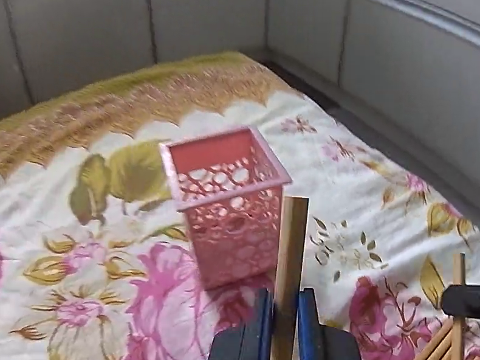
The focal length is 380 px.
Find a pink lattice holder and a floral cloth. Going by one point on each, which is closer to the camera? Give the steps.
Pink lattice holder: pixel (227, 213), depth ~ 24.9 cm
Floral cloth: pixel (45, 274), depth ~ 29.0 cm
Depths: 24.9 < 29.0
Answer: pink lattice holder
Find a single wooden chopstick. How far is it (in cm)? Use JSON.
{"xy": [282, 359], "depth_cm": 11.9}
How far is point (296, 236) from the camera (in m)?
0.126
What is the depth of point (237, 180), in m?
0.314
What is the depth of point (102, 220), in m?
0.343
